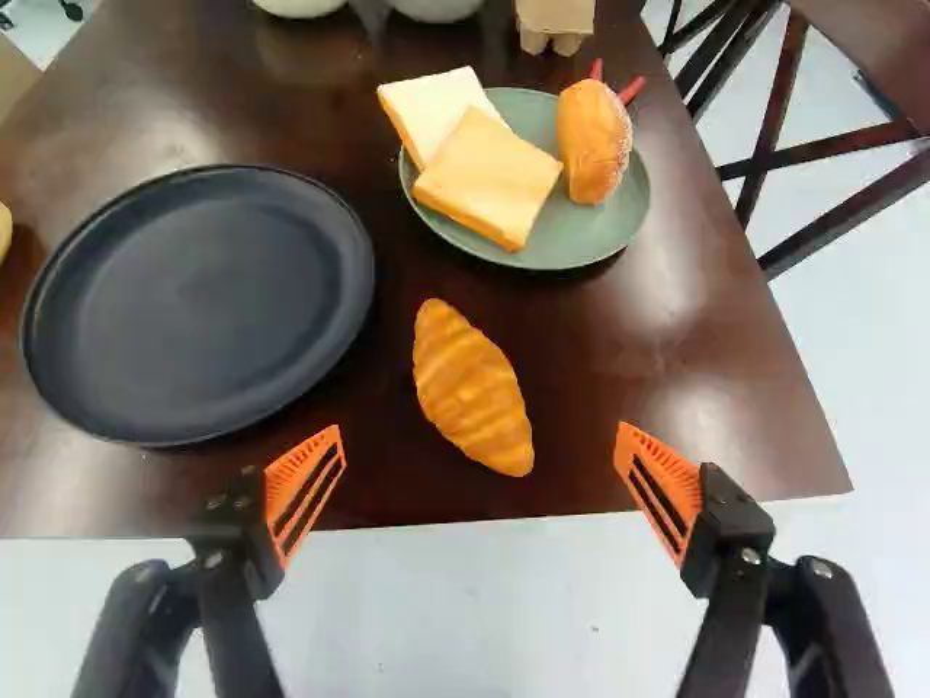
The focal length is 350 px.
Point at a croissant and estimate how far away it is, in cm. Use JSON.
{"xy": [472, 391], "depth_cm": 22.0}
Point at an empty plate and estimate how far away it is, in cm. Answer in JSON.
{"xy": [201, 303], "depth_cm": 26.7}
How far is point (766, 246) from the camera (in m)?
1.366
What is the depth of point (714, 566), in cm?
10.8
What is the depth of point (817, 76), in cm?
203.5
